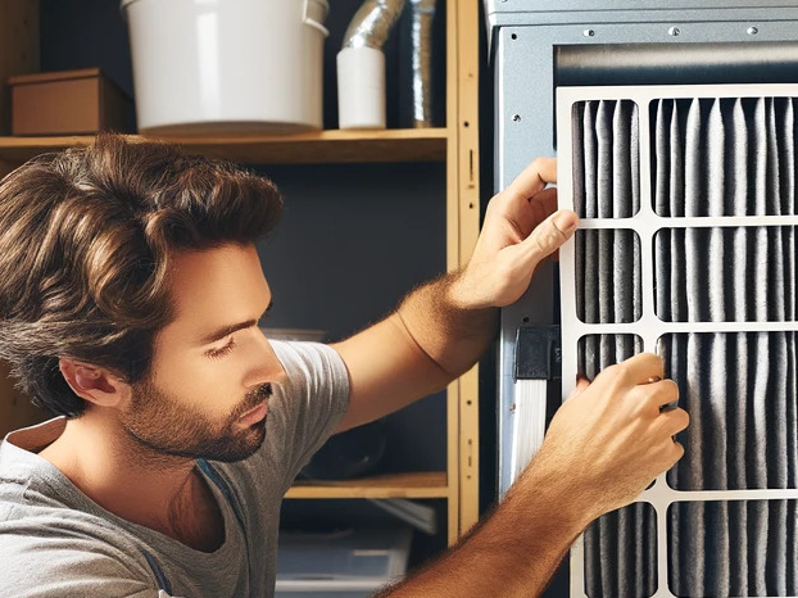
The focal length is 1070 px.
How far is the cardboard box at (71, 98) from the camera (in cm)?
186.3
